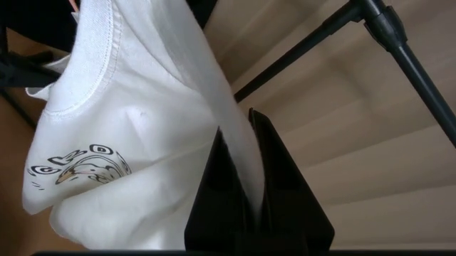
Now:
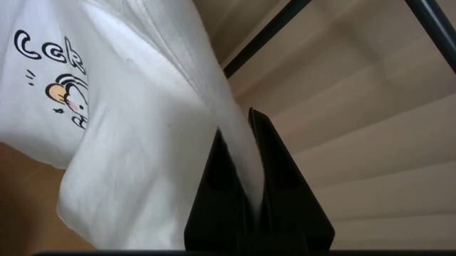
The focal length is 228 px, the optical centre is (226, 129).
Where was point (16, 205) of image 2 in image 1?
[10, 213]
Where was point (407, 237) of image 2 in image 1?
out of view
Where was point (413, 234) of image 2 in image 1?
out of view
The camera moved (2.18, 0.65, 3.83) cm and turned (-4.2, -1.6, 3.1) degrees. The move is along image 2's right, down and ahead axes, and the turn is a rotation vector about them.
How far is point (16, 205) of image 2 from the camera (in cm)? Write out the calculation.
Same point in image 1: (10, 213)
Lens distortion: small
Corrected for the turn = (10, 213) rotated by (4.2, 1.6, -3.1) degrees = (31, 203)
Shift in x = 31 - 16 = 15 px
Pixels from centre = 31 - 226 = -195 px
Depth = (focal length * move right - pixels from centre * move ahead) / shift = (228 * 2.18 - (-195) * 3.83) / 15 = (497.04 - (-746.85)) / 15 = 1243.89 / 15 = 82.9 cm
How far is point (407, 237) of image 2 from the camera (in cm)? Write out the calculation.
Same point in image 1: out of view, so can't triangulate
Depth: about 74.4 cm
